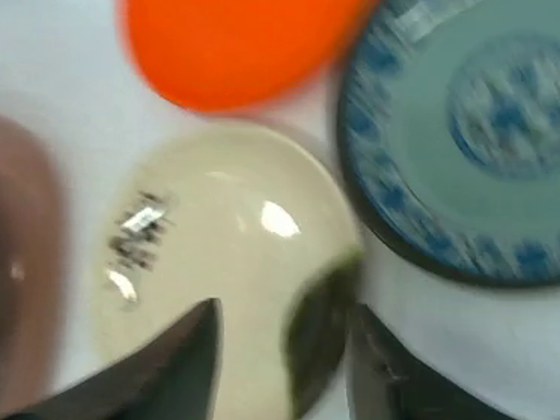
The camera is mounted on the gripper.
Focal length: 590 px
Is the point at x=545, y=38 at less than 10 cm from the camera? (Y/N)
N.

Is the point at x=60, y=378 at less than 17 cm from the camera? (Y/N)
N.

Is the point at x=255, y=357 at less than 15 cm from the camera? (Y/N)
N.

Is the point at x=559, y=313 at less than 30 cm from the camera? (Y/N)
Y.

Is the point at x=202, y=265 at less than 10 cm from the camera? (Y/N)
N.

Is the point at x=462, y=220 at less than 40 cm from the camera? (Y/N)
Y.

